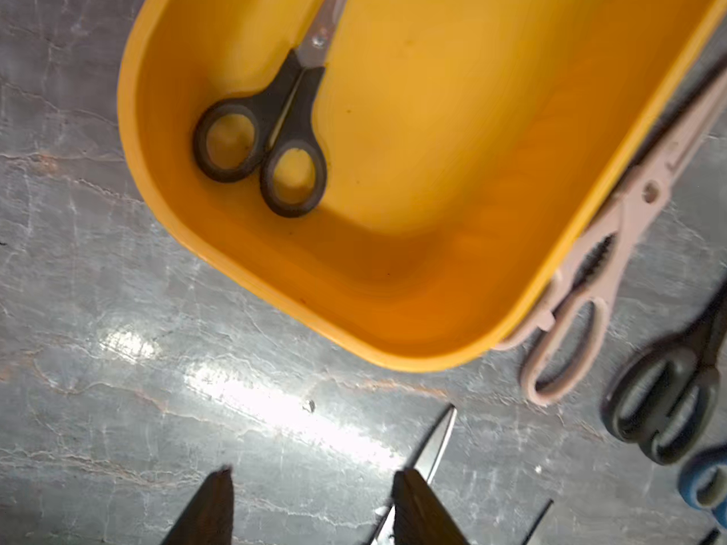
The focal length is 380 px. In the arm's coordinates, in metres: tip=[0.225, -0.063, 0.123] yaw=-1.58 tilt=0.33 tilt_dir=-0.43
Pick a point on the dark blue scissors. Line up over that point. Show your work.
Dark blue scissors: at (722, 481)
Going straight down, the gripper lands at: (283, 335)
Error right in the picture ≈ 0.288 m
Error up in the picture ≈ -0.106 m
Picture right, in the arm's axes = (cos(yaw), sin(yaw)) = (cos(-1.58), sin(-1.58)) = (-0.009, -1.000)
Picture up, in the arm's axes = (-sin(yaw), cos(yaw)) = (1.000, -0.009)
Move = error right * picture right + error up * picture up = 0.288 * (-0.009, -1.000) + (-0.106) * (1.000, -0.009) = (-0.109, -0.287) m
Target = tip + move = (0.225, -0.063) + (-0.109, -0.287) = (0.116, -0.350) m
Distance to move = sqrt((-0.109)^2 + (-0.287)^2) = 0.307 m
Already lined up (within 0.02 m)? 0.307 >= 0.02, so no
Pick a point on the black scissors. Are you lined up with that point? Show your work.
Black scissors: at (680, 360)
Going straight down, the gripper lands at: (283, 335)
Error right in the picture ≈ 0.233 m
Error up in the picture ≈ -0.022 m
Picture right, in the arm's axes = (cos(yaw), sin(yaw)) = (cos(-1.58), sin(-1.58)) = (-0.009, -1.000)
Picture up, in the arm's axes = (-sin(yaw), cos(yaw)) = (1.000, -0.009)
Move = error right * picture right + error up * picture up = 0.233 * (-0.009, -1.000) + (-0.022) * (1.000, -0.009) = (-0.024, -0.233) m
Target = tip + move = (0.225, -0.063) + (-0.024, -0.233) = (0.201, -0.296) m
Distance to move = sqrt((-0.024)^2 + (-0.233)^2) = 0.234 m
Lined up (within 0.02 m)? 0.234 >= 0.02, so no
